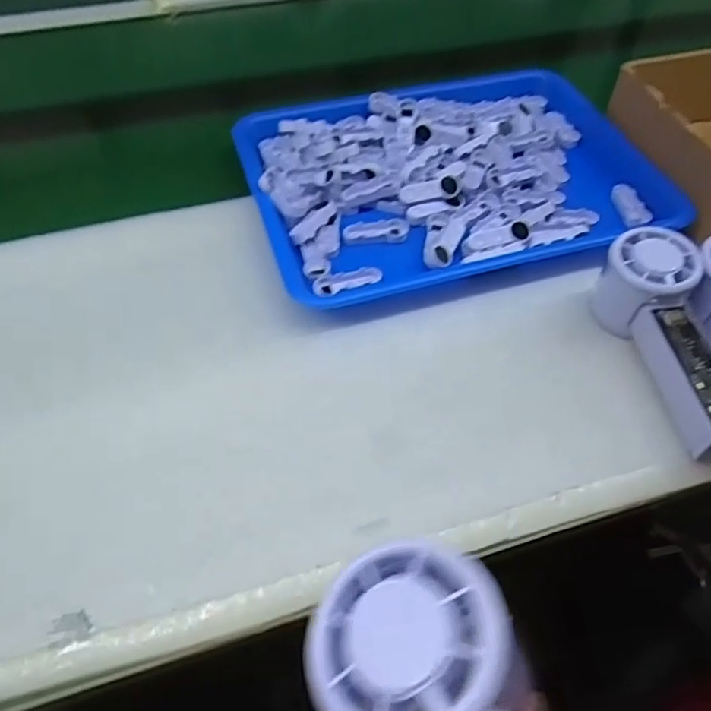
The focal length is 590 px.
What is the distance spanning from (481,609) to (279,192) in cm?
38.9

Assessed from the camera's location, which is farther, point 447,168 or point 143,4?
point 143,4

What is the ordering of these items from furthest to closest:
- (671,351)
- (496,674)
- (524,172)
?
1. (524,172)
2. (671,351)
3. (496,674)

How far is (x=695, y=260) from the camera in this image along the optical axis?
0.391 m

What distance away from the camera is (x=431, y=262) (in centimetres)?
45.4

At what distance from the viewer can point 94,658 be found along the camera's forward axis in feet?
0.968

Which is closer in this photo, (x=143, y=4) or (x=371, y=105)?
(x=371, y=105)

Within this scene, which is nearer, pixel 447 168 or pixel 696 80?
pixel 447 168

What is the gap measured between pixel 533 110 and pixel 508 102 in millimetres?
33

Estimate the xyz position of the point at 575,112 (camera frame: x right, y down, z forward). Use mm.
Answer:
(215, -238, 579)

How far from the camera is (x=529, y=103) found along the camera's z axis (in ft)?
1.919

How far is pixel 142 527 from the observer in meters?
0.523

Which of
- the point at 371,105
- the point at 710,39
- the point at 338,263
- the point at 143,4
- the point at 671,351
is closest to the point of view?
the point at 671,351

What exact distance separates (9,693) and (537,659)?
0.603 meters

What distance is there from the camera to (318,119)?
0.554 meters

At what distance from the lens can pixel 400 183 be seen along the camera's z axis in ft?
1.630

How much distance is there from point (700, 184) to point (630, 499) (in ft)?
0.881

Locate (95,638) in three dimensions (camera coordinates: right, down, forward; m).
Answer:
(-0.131, 0.143, 0.298)

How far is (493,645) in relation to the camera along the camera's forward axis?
159 millimetres

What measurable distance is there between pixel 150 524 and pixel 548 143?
50.4cm

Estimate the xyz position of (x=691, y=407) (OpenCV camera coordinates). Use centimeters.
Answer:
(20.4, 3.2, 35.9)

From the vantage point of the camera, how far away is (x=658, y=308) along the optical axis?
390 millimetres

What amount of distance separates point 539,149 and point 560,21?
63.0 cm
